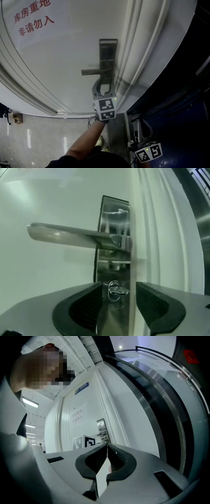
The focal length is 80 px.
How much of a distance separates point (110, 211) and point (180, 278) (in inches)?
8.09

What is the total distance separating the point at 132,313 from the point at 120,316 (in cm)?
2.6

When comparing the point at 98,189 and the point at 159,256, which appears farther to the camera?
the point at 98,189

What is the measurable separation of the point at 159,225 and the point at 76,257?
17.8cm

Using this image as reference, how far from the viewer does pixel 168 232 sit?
0.139 metres

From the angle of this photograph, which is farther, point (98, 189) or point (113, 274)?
point (98, 189)

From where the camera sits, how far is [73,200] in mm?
166

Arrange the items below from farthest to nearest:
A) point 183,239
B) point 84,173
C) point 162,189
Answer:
1. point 84,173
2. point 162,189
3. point 183,239

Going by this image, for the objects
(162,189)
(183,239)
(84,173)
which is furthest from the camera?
(84,173)

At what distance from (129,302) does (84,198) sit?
9.52 inches

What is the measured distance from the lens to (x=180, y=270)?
0.124 meters

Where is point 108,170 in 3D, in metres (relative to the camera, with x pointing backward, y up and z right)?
(-0.199, 0.263, 0.000)

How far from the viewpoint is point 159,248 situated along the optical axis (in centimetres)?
14.0

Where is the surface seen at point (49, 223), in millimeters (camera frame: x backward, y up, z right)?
(-151, 55, -113)

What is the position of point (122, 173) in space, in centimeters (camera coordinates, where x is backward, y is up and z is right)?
(-20.7, 26.6, 4.9)

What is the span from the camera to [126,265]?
15.5 cm

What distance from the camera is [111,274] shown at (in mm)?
149

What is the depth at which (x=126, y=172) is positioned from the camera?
0.693 ft

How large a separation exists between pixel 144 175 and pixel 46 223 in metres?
0.296

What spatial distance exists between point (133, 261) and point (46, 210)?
0.213 metres

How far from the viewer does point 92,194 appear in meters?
0.176

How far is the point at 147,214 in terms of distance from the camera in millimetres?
162
